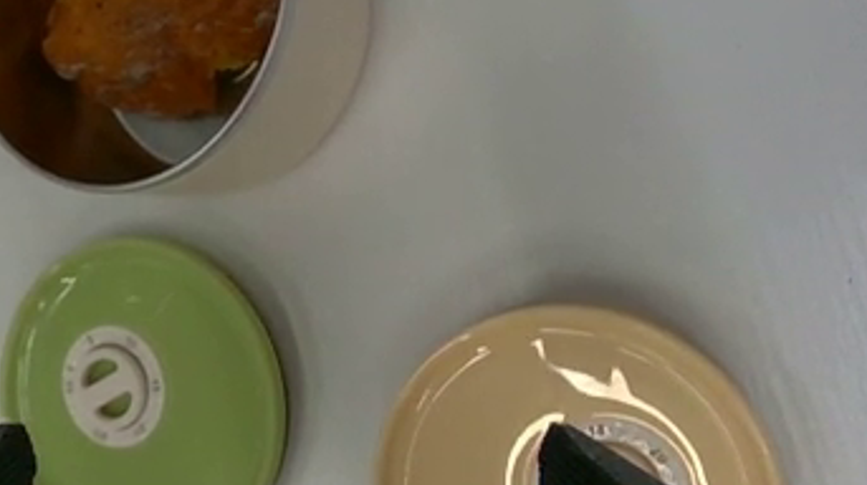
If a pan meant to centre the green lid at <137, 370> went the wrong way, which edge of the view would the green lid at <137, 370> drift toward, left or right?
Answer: Left.
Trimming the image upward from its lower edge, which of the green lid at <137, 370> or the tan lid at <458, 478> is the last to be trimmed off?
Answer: The green lid.
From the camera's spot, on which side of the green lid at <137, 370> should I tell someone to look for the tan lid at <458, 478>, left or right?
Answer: Right.
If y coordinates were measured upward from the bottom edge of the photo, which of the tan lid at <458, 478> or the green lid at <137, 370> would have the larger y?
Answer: The green lid.
